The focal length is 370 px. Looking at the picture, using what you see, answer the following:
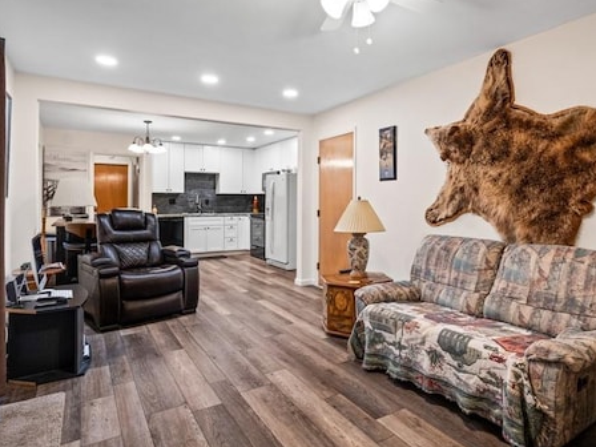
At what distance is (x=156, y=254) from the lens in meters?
4.33

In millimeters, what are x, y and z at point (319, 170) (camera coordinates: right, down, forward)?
(330, -745, 5121)

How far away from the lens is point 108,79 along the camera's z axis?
3773mm

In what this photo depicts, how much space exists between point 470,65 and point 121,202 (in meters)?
6.74

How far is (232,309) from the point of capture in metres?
4.26

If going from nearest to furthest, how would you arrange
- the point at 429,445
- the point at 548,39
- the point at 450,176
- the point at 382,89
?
1. the point at 429,445
2. the point at 548,39
3. the point at 450,176
4. the point at 382,89

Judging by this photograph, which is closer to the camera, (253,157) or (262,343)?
(262,343)

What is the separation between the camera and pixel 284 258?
650 centimetres

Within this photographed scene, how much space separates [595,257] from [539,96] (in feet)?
4.02

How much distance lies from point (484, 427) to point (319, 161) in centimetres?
382

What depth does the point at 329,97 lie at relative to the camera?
4.28 meters

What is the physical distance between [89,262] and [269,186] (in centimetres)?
360

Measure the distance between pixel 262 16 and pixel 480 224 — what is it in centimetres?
227

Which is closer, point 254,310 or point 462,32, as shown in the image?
point 462,32

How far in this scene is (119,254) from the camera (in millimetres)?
4126

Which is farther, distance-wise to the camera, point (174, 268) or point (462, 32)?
point (174, 268)

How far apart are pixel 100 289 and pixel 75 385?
1.14m

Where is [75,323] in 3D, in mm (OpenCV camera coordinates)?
(-1542, 698, 2777)

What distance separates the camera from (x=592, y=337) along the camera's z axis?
174cm

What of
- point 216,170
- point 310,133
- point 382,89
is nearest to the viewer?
point 382,89

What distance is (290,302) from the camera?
4455 mm

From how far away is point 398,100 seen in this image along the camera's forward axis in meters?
3.72

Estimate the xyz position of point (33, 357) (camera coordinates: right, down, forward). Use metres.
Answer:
(-1.80, 0.92, 2.77)
